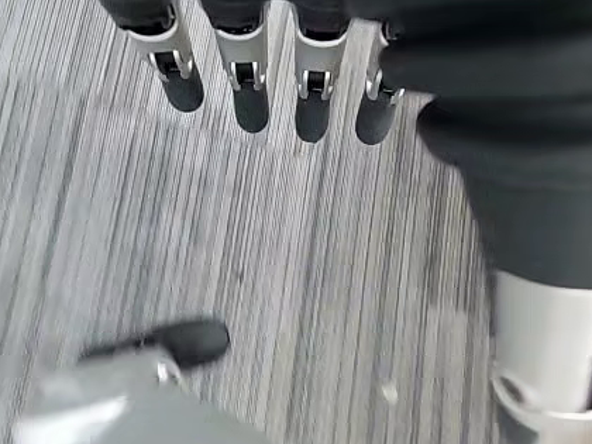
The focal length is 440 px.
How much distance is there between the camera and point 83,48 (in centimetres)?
58.3

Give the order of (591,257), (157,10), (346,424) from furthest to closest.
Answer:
1. (346,424)
2. (157,10)
3. (591,257)

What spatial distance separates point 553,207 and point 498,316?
0.03 m

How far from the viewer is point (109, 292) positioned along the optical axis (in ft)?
1.80

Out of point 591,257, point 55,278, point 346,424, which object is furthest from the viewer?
point 346,424

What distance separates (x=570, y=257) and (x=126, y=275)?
55.8 cm

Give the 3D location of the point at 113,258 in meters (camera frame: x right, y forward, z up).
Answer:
(-0.234, 0.558, -0.048)

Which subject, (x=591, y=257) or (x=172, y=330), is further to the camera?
(x=172, y=330)

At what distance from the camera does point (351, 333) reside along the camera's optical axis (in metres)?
0.65

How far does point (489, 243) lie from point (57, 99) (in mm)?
612

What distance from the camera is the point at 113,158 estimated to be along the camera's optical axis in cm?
57.6

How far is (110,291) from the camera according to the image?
0.55 meters

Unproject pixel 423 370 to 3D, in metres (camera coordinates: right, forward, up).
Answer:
(0.198, 0.686, -0.232)

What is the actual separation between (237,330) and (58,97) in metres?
0.38

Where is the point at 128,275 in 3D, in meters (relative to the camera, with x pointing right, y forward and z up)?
(-0.216, 0.560, -0.070)

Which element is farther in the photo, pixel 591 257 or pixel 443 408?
pixel 443 408

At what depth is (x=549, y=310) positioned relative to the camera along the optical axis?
0.07m

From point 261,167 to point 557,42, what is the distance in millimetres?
599

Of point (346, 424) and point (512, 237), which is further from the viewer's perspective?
point (346, 424)

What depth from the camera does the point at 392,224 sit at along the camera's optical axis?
27.66 inches

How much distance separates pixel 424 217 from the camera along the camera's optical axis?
0.72 m

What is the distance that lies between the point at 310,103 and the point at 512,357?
0.367 feet

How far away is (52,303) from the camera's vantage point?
20.79 inches
